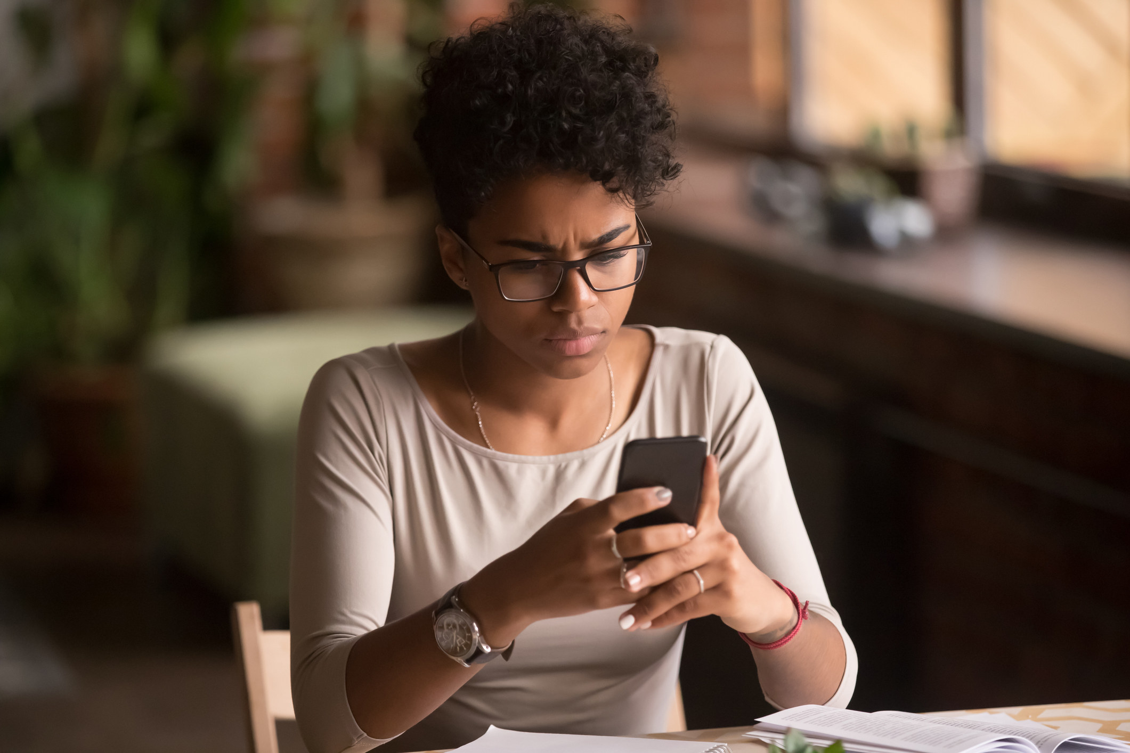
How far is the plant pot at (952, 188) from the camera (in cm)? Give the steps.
Opposite edges: (955, 139), (954, 227)
Physical size ≈ 18.9 cm
Size in pixels = √((955 − 954)² + (227 − 139)²) = 88 px
Focal length ≈ 2540 px
Depth = focal length × physical size ÷ size in pixels = 2540 × 18.9 ÷ 88 = 545.5 cm
